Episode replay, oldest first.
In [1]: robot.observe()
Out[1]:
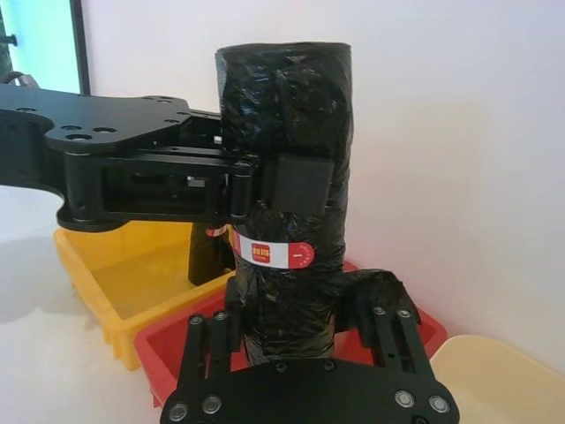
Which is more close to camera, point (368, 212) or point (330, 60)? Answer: Going with point (330, 60).
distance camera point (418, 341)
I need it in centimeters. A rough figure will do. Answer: It's about 13 cm away.
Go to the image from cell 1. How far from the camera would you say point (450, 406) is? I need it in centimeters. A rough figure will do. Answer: Estimated at 10 cm.
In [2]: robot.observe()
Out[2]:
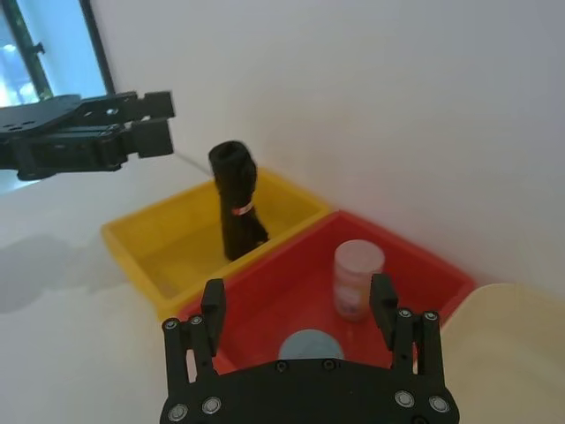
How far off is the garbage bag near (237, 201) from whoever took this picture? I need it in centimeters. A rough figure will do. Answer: It's about 40 cm away.
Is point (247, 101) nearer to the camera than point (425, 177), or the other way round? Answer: It looks like point (425, 177) is nearer.
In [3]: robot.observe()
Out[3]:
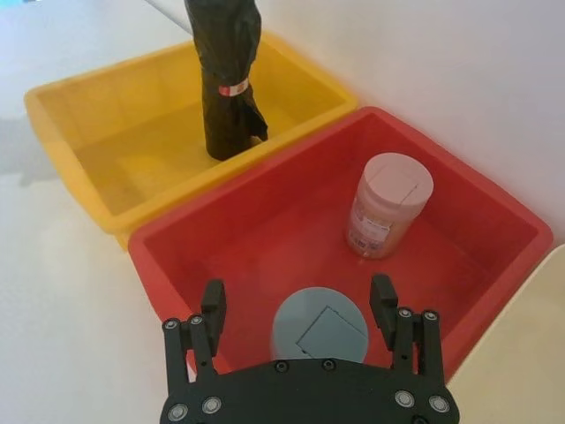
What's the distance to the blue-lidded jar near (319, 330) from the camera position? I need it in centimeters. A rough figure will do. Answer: About 17 cm.
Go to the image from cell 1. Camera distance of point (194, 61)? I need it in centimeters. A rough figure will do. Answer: The camera is 52 cm from point (194, 61).
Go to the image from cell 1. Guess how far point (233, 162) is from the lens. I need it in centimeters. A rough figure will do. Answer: It's roughly 10 cm from the lens.
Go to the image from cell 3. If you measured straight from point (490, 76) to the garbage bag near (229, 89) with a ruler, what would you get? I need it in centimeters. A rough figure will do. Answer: About 20 cm apart.
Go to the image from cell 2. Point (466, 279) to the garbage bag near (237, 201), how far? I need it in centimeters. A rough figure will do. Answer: That's roughly 26 cm.
